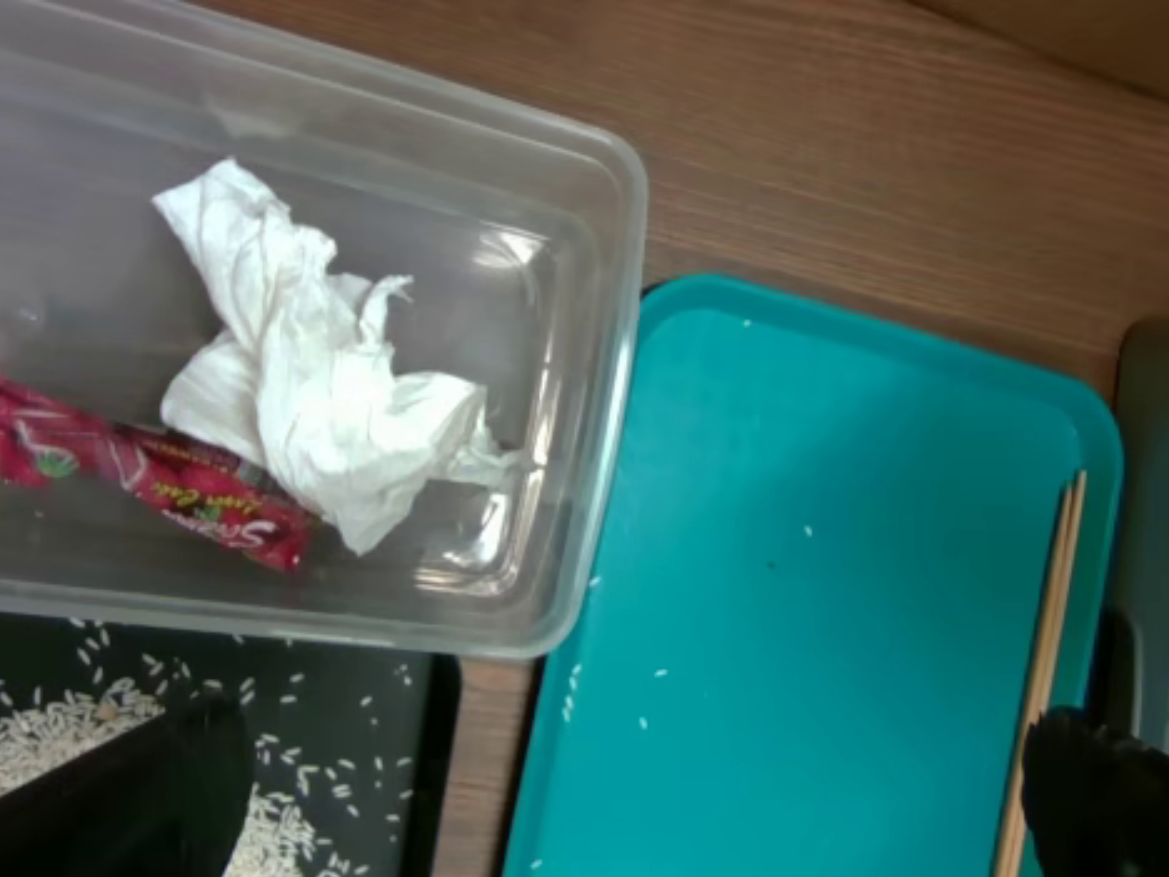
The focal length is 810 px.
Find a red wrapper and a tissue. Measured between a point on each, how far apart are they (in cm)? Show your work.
Red wrapper: at (53, 440), depth ≈ 30.0 cm
Tissue: at (286, 391), depth ≈ 30.0 cm
Gap across the image ≈ 9.0 cm
Depth gap = 30.0 − 30.0 = 0.0 cm
Total distance = √(gap across the image² + depth gap²) = √(9.0² + 0.0²) = 9.0 cm
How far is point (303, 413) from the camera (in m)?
0.303
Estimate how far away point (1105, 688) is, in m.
0.453
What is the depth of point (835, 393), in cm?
41.9
